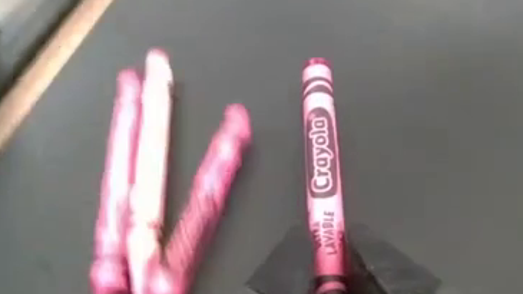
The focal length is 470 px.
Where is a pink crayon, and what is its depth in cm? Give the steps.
Position in the image: (194, 230)
Opposite edges: (178, 219), (212, 234)
Apparent size = sqrt((212 - 178)^2 + (234 - 219)^2) = 37 px
Actual size ≈ 1.1 cm
Distance = focal length * actual size / apparent size = 470 * 1.1 / 37 = 14.0 cm
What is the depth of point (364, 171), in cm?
15.7
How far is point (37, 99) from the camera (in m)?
0.178
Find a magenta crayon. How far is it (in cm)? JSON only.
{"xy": [321, 134], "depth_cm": 12.2}
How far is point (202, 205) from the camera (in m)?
0.138
